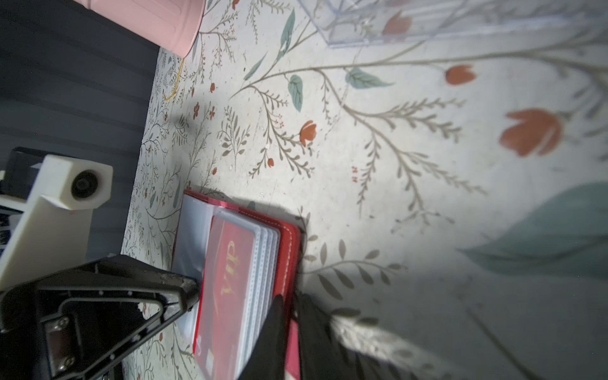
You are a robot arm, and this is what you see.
**How long is a straight line from the fingertips to the red VIP card near 231,239 (centimeters)?**
4.4

